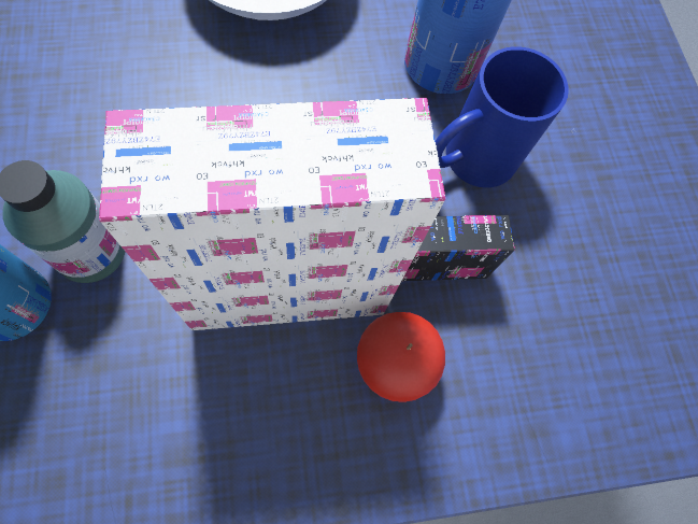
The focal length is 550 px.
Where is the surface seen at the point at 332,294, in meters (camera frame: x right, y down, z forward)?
(-0.011, 0.022, 0.379)

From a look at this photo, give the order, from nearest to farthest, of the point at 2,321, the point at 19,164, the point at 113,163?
the point at 113,163 < the point at 19,164 < the point at 2,321

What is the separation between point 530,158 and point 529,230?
0.07 metres

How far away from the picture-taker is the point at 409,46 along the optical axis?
0.51 metres

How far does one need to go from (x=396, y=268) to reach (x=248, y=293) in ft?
0.32

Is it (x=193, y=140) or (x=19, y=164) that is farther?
(x=19, y=164)

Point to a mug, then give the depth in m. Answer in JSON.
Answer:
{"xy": [496, 128], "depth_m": 0.419}

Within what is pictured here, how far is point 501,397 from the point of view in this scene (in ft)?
1.43

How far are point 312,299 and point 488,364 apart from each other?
16.0cm

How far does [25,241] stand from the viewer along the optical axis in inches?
14.25

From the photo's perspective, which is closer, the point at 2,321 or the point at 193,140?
the point at 193,140

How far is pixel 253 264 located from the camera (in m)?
0.31

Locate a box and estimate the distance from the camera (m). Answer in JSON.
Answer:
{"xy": [272, 206], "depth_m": 0.242}

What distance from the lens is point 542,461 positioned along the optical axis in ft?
1.38

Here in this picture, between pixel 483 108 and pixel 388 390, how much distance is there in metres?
0.22

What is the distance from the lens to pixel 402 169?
0.832 feet

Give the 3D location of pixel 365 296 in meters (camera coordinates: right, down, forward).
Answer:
(0.012, 0.024, 0.392)

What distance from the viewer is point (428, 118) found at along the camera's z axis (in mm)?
264

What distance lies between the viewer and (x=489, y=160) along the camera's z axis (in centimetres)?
45.7
